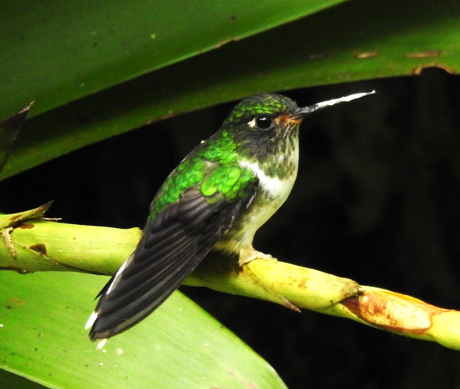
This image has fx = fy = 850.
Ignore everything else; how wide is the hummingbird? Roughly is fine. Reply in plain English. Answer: Side to side, the width of the hummingbird is about 3 centimeters.
